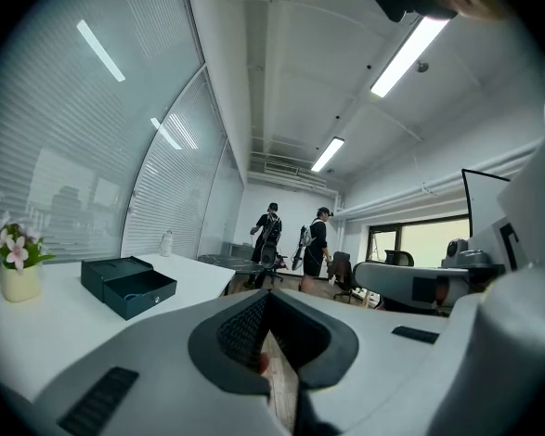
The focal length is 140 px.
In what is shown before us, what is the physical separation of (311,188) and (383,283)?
14.179 feet

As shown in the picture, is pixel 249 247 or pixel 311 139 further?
pixel 249 247

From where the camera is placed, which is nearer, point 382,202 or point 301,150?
point 382,202

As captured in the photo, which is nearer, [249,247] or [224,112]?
[224,112]

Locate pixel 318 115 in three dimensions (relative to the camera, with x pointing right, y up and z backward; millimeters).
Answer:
(905, 2016, -2316)

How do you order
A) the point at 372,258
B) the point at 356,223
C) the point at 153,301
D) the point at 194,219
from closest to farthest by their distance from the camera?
the point at 153,301 → the point at 194,219 → the point at 372,258 → the point at 356,223

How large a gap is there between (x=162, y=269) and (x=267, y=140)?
3.48 metres

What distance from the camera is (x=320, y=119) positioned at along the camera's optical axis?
94.03 inches

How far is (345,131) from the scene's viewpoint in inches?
89.36

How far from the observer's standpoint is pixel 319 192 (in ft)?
14.28

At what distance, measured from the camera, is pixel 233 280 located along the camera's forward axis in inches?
119.13

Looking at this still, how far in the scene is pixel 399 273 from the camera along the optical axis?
0.10 m

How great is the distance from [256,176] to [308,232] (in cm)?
249.4

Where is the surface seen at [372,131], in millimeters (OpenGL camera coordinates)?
(1946, 1700, -2127)

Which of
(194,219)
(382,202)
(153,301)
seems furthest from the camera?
(382,202)

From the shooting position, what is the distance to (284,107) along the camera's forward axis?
2.30 meters

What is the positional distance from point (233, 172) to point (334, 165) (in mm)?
2697

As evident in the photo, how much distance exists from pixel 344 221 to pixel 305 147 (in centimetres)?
250.7

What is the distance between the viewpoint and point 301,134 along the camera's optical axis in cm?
296.2

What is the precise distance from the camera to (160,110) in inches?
24.63

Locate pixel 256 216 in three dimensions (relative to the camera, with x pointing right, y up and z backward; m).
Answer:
(-0.476, 0.042, -4.189)

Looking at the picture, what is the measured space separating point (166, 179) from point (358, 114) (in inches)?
111.51

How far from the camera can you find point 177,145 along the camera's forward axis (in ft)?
3.04
